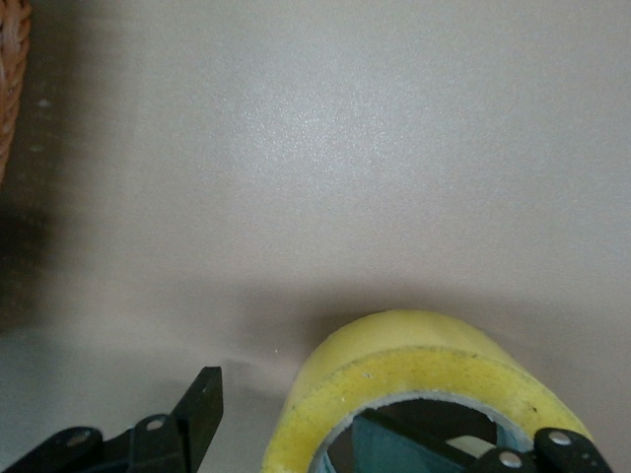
Prompt: Per the end effector's camera, does it need to go up or down to point at the tape at column 390, row 357?
(A) down
(B) up
Response: B

Prompt: If the gripper were to line up with the tape at column 390, row 357, would it shift left or right?
(A) left
(B) right
Response: B

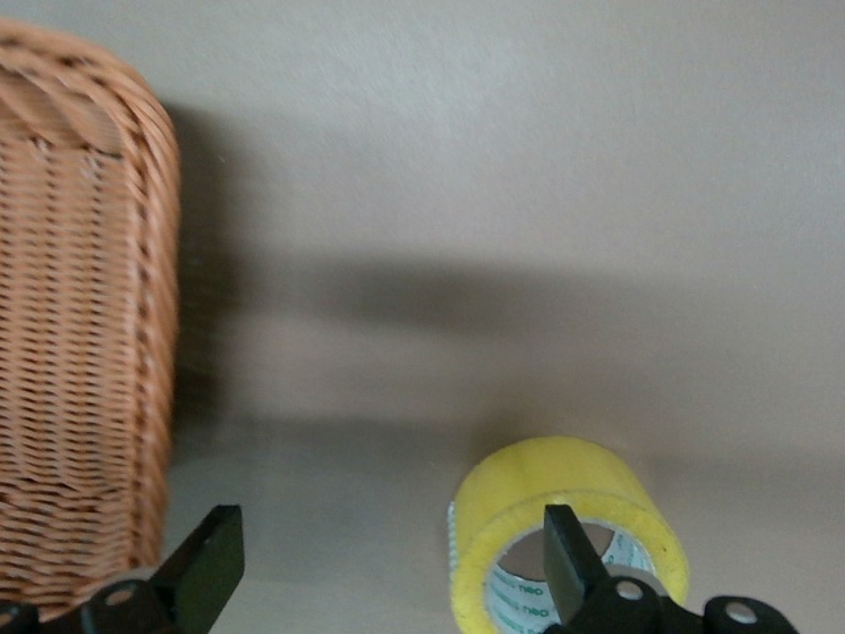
Prompt: Per the end effector's camera, does it need to go up or down to point at the brown basket at column 89, row 164?
(A) up
(B) down
Response: A

Prompt: If the gripper were to line up with the tape at column 503, row 495, would it shift left or right?
(A) left
(B) right
Response: B

